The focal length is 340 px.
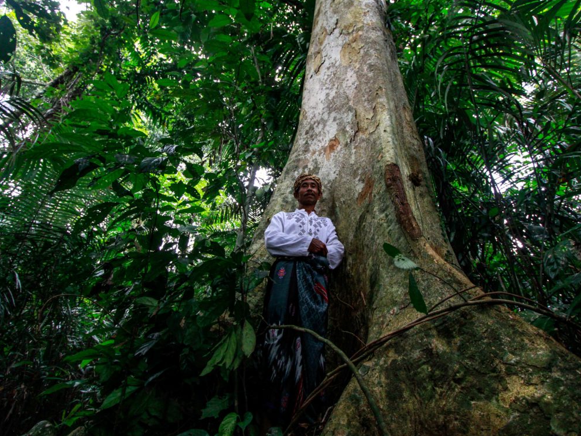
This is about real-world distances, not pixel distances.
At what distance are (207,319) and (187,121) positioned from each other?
5.20 m

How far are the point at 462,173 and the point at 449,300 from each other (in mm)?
1958

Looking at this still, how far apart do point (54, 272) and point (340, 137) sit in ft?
7.49

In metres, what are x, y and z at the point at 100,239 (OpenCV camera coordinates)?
(-1.96, 0.22, 3.70)

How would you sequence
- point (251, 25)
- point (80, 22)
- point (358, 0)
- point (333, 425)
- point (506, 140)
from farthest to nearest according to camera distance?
point (80, 22) > point (358, 0) > point (506, 140) > point (251, 25) > point (333, 425)

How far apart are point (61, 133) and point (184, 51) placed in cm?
211

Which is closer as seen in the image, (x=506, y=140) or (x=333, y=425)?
(x=333, y=425)

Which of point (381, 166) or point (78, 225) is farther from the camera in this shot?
point (381, 166)

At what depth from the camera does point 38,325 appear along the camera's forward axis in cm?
223

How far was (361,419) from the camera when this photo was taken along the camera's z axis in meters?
0.96

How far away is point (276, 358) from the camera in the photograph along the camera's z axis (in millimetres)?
1659

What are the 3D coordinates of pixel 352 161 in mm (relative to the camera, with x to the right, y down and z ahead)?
(387, -347, 2095)

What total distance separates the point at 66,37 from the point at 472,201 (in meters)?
6.53

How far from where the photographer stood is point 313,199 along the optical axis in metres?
2.07

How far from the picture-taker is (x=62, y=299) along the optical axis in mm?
2640

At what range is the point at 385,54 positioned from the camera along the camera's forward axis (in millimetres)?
2611

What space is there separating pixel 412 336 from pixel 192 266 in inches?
35.4

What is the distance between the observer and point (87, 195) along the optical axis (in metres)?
3.36

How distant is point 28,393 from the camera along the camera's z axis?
2.25 metres

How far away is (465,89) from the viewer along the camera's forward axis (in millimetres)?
2794

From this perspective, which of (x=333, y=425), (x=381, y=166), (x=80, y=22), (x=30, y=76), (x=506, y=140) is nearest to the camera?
(x=333, y=425)

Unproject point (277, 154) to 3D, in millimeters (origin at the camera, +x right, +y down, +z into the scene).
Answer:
(-153, -821, 4463)

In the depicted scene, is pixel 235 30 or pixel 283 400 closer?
pixel 283 400
